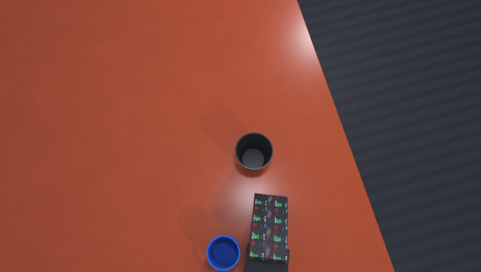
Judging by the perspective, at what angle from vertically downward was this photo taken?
15 deg.
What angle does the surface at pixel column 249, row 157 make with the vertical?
90 deg.
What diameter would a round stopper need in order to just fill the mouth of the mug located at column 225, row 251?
2.7 inches.
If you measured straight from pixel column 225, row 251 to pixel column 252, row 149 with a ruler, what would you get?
10.5 inches.
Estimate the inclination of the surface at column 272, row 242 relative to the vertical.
54 deg.
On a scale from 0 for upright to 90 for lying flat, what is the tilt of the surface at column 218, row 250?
90 deg.
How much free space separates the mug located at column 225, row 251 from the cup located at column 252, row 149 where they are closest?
6.2 inches.
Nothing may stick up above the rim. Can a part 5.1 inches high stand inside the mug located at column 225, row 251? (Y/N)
N.
